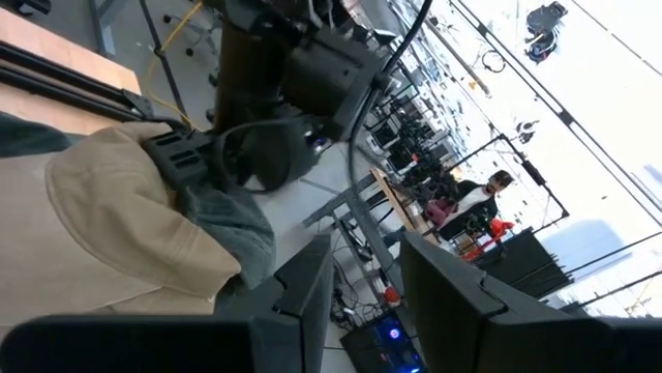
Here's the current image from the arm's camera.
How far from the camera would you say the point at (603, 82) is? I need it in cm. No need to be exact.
303 cm.
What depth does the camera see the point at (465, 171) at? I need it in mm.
3355 mm.
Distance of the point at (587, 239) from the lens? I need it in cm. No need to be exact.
280 cm.
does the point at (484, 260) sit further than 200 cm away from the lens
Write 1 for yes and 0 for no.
1
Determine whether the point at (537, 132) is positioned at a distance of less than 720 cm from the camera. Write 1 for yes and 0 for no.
1
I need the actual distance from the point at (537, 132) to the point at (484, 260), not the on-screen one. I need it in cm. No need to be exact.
144 cm.
